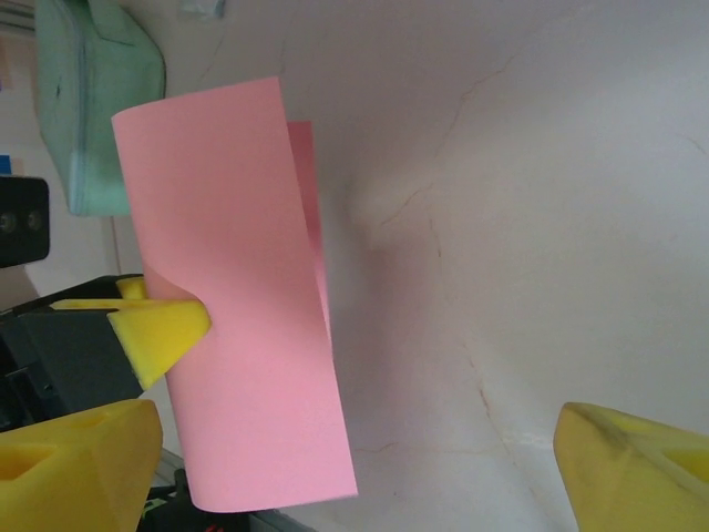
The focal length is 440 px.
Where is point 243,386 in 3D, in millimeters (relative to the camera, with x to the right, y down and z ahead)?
(-49, 54, 195)

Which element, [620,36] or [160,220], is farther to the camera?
[160,220]

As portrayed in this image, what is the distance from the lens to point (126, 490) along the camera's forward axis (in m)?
0.083

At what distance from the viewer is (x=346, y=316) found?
0.938 feet

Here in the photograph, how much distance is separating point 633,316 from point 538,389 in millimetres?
52

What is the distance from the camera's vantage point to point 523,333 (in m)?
0.193

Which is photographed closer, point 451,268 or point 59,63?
point 451,268

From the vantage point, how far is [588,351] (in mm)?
172

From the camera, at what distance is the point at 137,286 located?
239 millimetres

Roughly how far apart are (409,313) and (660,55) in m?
0.156

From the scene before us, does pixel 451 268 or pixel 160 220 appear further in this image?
pixel 451 268

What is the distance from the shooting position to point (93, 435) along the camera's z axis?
2.92 inches

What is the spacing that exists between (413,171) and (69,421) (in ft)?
0.629

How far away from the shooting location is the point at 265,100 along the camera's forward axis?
0.587ft

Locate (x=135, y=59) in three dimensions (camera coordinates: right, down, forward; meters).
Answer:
(-0.236, -0.225, 0.469)

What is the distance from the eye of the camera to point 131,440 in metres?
0.084

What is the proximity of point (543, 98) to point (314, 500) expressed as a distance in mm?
203

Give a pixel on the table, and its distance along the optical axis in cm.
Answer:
[532,222], 18.5 cm
